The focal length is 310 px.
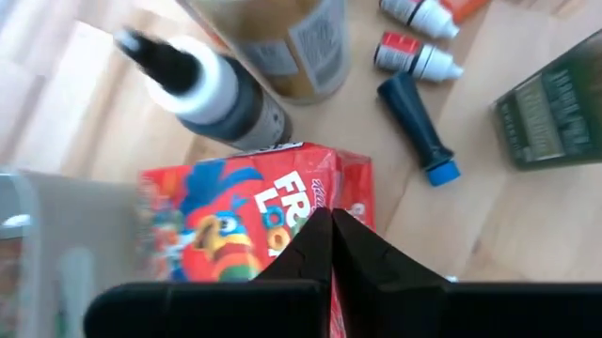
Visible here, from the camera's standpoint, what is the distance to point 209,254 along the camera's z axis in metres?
0.140

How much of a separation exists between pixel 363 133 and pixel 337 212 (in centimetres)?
9.6

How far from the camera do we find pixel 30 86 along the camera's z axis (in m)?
0.236

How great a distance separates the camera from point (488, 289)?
0.035 meters

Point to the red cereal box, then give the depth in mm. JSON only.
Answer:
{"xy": [246, 211], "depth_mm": 132}

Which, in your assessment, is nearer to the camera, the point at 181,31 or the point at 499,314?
the point at 499,314

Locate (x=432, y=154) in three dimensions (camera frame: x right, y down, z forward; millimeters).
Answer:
(69, -9, 163)

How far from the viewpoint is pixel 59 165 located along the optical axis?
226mm

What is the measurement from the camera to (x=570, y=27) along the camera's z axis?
169 millimetres

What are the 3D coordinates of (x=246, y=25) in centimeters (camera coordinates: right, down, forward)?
(-1.8, -4.7, 9.8)

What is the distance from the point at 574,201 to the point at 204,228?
19.4 cm

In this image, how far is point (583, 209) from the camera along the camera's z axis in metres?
0.162

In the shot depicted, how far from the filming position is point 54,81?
0.233 m

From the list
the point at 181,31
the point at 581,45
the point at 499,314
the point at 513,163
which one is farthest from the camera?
the point at 181,31

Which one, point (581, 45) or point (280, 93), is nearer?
point (581, 45)

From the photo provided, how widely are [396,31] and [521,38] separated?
70 millimetres

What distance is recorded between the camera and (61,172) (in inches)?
8.88
